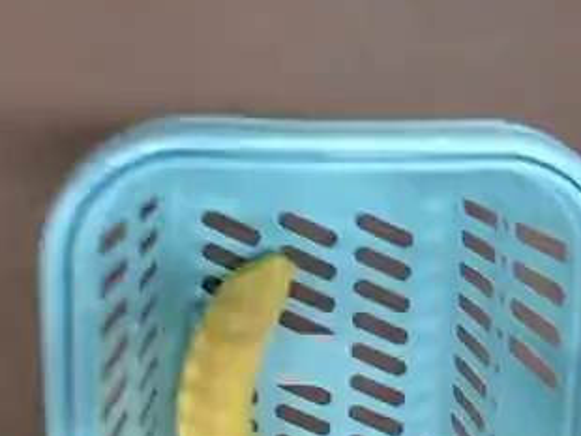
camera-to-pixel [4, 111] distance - 15 inches.
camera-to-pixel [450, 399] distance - 16 inches.
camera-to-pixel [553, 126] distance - 15 inches.
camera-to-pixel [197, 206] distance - 15 inches.
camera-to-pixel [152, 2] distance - 15 inches.
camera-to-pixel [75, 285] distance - 10 inches.
